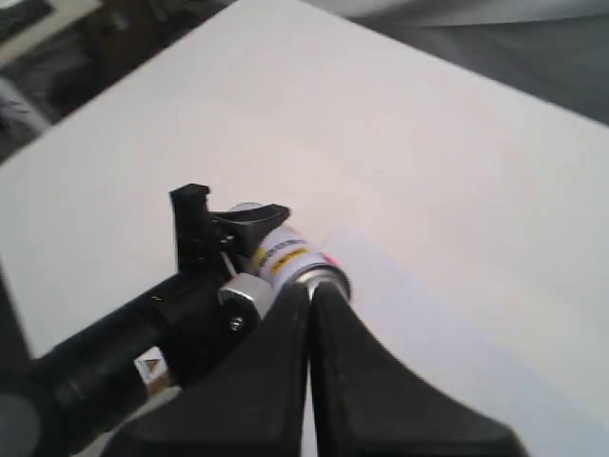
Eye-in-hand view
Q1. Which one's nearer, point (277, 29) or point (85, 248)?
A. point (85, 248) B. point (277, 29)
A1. A. point (85, 248)

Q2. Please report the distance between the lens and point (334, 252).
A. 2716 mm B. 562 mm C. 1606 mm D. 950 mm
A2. B. 562 mm

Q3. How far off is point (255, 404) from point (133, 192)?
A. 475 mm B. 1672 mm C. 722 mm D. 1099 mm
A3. C. 722 mm

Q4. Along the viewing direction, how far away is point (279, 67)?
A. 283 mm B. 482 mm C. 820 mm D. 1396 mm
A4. C. 820 mm

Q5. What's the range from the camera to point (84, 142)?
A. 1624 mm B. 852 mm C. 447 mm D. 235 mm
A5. B. 852 mm

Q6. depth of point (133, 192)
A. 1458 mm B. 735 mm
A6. B. 735 mm

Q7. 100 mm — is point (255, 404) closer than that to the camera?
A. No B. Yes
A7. B. Yes

